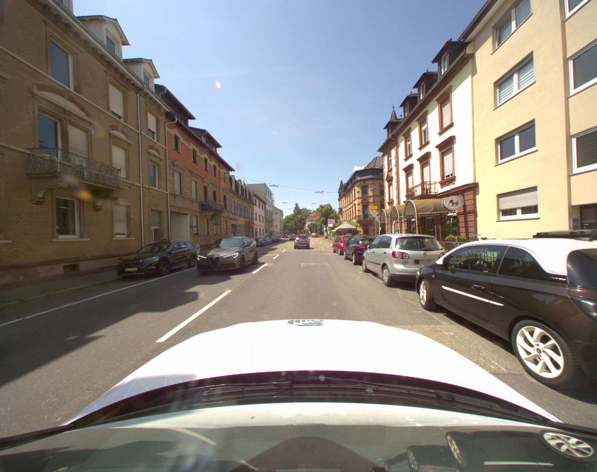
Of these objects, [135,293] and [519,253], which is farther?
[135,293]

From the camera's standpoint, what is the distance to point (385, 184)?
2588 centimetres

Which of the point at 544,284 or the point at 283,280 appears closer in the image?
the point at 544,284

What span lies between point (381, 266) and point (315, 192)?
26.8 metres

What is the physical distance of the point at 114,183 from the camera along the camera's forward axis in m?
10.9

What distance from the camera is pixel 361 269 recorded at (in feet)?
31.8

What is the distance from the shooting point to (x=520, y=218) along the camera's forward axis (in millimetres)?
9897

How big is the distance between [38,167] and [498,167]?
1995 cm

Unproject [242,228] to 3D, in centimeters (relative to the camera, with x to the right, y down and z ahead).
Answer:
(-994, -99, 3669)

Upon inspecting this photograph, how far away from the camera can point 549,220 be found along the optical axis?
8.70 metres

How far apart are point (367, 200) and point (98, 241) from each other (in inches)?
1426

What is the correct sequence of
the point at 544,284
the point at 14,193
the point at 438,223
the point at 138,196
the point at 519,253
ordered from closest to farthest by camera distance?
the point at 544,284 → the point at 519,253 → the point at 14,193 → the point at 138,196 → the point at 438,223

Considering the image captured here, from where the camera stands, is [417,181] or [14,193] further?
[417,181]

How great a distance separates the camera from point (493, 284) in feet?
9.49

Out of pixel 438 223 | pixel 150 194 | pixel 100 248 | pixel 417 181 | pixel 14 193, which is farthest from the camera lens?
pixel 417 181

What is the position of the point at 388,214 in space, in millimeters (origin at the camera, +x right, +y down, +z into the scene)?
(7374, -1700, 19155)

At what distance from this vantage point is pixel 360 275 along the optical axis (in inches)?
328

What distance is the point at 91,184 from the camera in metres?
9.69

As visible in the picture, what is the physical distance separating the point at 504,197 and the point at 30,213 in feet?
65.9

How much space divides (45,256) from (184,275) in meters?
5.14

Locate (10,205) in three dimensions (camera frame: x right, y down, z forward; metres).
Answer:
(-10.16, -0.99, 7.76)

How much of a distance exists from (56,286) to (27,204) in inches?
126

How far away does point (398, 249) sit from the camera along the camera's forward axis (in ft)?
20.6
